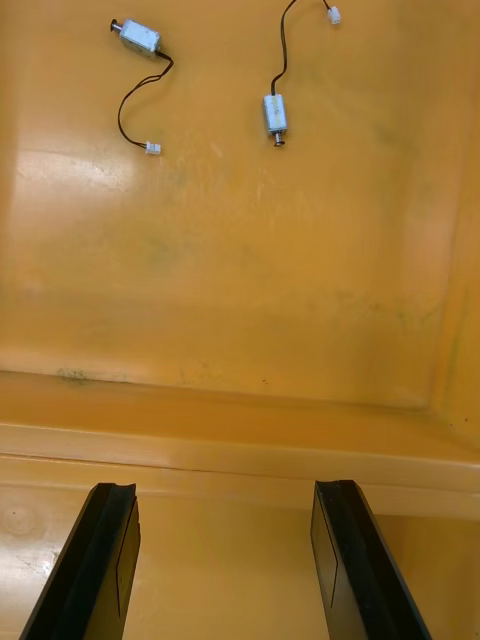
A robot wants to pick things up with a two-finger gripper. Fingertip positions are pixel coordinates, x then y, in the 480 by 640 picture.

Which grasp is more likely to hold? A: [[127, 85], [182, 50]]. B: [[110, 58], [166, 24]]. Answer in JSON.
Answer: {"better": "B", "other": "slips"}

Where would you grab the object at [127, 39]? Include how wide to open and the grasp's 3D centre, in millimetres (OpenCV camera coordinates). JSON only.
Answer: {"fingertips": [[123, 67], [148, 13]], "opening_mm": 33, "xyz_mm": [-54, -154, 223]}

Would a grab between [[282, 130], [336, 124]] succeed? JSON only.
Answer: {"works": false, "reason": "finger_hits_object"}

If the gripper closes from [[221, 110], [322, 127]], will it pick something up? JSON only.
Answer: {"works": true}

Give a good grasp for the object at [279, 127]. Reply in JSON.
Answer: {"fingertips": [[246, 127], [301, 119]]}

